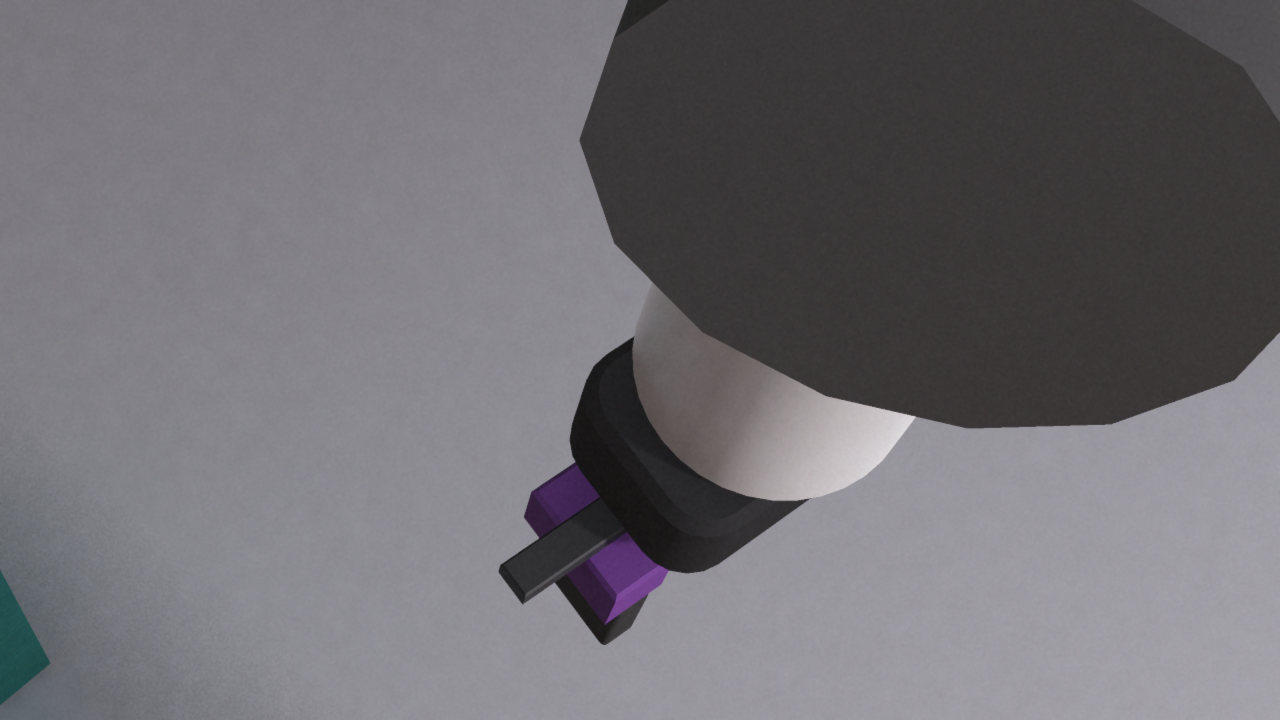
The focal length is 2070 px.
The spot at pixel (954, 378) appears at a camera distance of twenty-seven centimetres.
The distance from the camera to the spot at pixel (1258, 359) is one hundred eighty-six centimetres.
Between the spot at pixel (635, 587) and the spot at pixel (824, 230), the one that lies farther from the camera is the spot at pixel (635, 587).
The spot at pixel (926, 214) sits twenty-four centimetres from the camera.
The camera is separated from the spot at pixel (99, 457) by one hundred eighty centimetres.
The camera sees the spot at pixel (1067, 534) at a depth of one hundred seventy-six centimetres.
